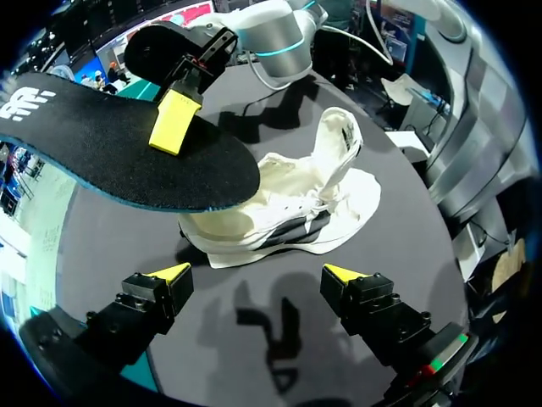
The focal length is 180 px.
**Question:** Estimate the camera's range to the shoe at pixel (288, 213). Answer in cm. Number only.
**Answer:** 17.2

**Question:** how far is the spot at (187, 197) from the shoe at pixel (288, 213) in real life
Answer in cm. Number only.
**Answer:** 10.2

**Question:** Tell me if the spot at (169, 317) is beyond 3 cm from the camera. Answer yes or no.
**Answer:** yes

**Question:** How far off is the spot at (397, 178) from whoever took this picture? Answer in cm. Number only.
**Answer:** 30.6

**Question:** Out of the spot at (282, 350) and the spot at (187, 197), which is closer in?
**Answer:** spot at (187, 197)

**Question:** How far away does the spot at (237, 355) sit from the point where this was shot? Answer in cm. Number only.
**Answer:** 17.6

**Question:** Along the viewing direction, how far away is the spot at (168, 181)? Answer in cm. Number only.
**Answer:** 9.0

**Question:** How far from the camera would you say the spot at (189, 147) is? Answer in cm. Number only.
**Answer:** 11.5

